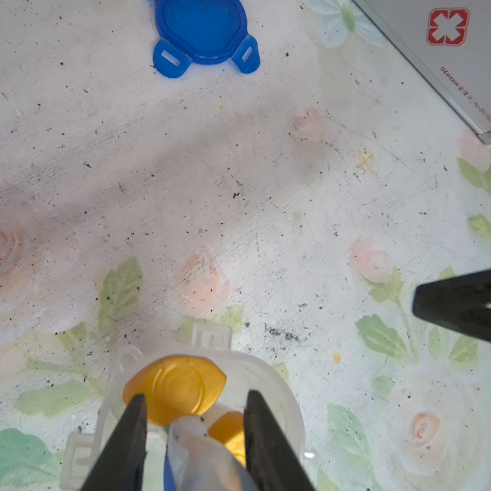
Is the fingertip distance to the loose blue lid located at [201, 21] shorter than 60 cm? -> yes
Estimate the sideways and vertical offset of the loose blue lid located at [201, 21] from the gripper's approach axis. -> right by 0.1 cm, then up by 10.4 cm
